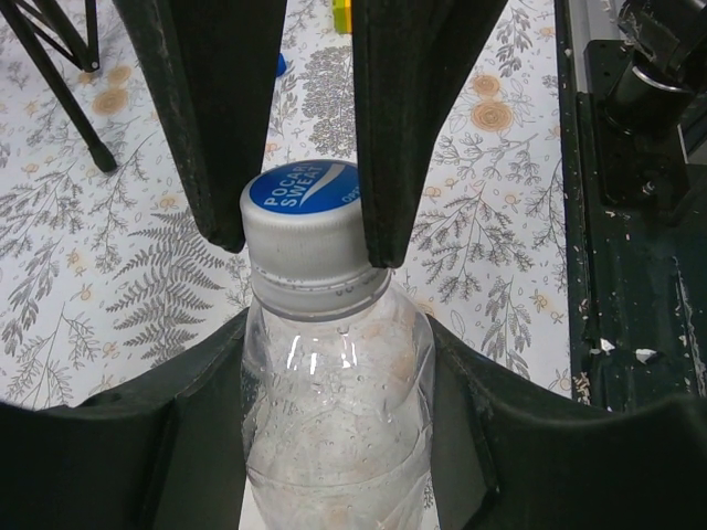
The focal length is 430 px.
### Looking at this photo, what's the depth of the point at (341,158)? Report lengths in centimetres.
~41.1 cm

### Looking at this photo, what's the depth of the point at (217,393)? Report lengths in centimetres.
~9.4 cm

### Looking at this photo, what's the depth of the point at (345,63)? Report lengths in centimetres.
~46.3 cm

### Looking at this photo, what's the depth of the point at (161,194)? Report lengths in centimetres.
~41.0 cm

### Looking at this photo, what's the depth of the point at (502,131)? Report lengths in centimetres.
~41.0 cm

